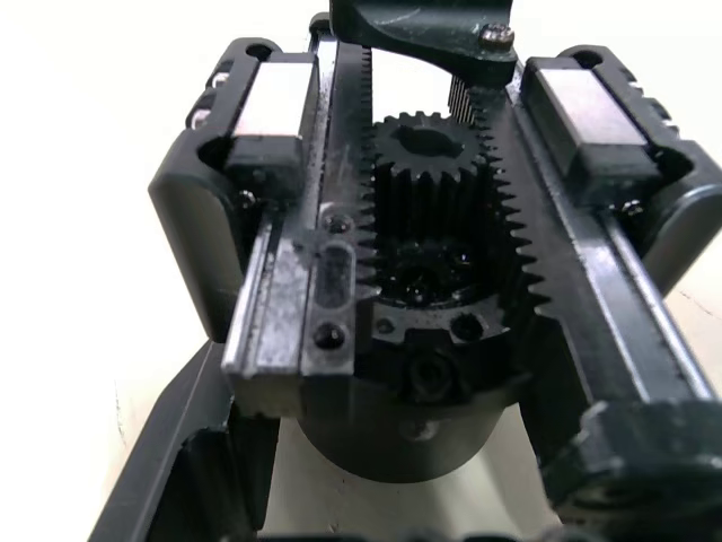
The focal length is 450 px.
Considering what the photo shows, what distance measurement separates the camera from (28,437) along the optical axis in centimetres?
9.0

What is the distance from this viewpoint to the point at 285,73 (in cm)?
6.6

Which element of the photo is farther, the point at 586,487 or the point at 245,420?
the point at 245,420

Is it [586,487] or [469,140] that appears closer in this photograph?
[586,487]

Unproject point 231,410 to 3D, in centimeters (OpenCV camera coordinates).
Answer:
(-1.9, 2.0, 6.4)

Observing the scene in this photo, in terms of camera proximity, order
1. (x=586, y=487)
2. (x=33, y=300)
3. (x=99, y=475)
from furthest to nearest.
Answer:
(x=33, y=300) > (x=99, y=475) > (x=586, y=487)

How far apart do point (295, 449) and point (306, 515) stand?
13 mm

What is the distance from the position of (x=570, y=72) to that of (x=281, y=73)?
0.044m

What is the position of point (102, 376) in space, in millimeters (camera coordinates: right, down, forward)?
(-59, 24, 101)

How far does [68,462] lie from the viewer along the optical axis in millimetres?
88

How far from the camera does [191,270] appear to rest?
2.39 inches

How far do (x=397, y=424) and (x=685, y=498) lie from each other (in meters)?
0.034

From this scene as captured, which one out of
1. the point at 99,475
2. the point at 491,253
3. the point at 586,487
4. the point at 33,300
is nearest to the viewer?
the point at 586,487

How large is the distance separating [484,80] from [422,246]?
2.8 centimetres

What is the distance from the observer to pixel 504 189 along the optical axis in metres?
0.058

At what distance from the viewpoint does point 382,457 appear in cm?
7.7

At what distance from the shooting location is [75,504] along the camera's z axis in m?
0.083

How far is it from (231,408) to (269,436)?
0.059ft

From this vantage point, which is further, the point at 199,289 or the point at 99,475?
the point at 99,475

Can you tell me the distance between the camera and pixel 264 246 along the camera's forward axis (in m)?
0.054

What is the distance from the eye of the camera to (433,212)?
0.220ft

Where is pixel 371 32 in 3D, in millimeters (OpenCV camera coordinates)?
(2, -37, 69)
